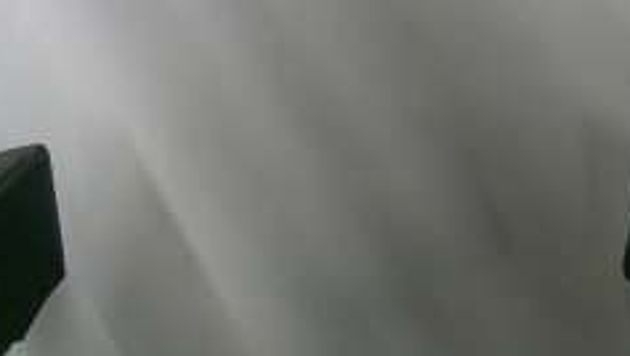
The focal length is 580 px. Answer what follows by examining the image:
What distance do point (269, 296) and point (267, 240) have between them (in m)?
0.01

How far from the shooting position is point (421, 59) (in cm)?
12.0

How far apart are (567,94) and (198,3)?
80mm

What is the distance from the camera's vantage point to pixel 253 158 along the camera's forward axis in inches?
4.55

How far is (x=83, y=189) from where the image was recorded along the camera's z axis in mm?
112

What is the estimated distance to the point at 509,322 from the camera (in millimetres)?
117

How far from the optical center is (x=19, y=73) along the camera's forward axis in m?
0.11

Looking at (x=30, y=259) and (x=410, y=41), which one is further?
(x=410, y=41)

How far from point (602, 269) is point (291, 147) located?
0.221 feet

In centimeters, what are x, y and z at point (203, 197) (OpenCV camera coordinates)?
(-2.2, 0.4, 11.4)

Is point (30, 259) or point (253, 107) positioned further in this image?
point (253, 107)

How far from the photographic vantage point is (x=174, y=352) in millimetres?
111

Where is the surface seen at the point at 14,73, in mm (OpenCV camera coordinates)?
(-60, -21, 113)

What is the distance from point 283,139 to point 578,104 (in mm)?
62

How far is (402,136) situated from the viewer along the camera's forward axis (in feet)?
0.39

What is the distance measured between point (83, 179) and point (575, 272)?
0.327 ft

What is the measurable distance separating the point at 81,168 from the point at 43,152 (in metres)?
0.03

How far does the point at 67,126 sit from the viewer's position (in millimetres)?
113

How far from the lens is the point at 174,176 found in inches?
4.48

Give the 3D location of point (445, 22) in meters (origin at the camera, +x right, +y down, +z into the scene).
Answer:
(0.027, -0.033, 0.122)

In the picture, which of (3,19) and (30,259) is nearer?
(30,259)
